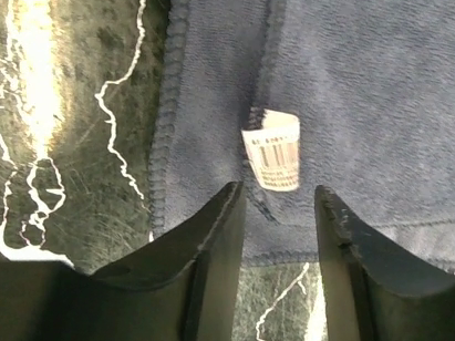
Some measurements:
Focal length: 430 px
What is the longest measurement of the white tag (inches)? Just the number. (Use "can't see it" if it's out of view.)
1.1
